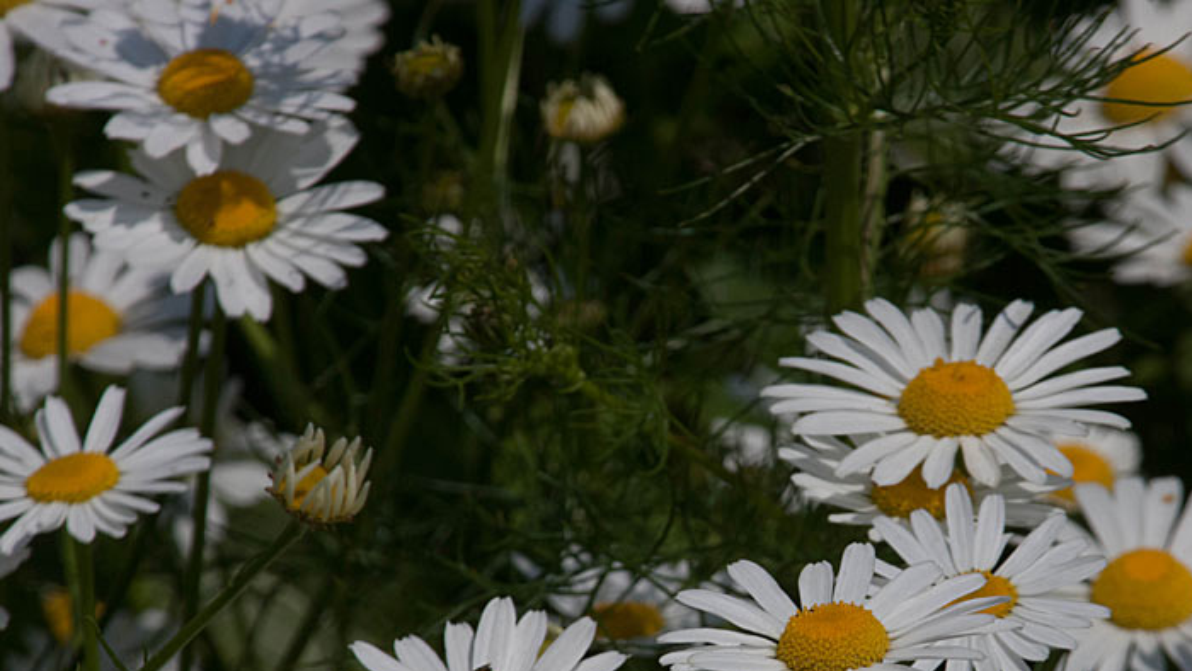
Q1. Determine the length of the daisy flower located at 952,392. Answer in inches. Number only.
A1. 1.7

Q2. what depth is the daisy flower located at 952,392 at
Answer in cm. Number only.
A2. 33.2

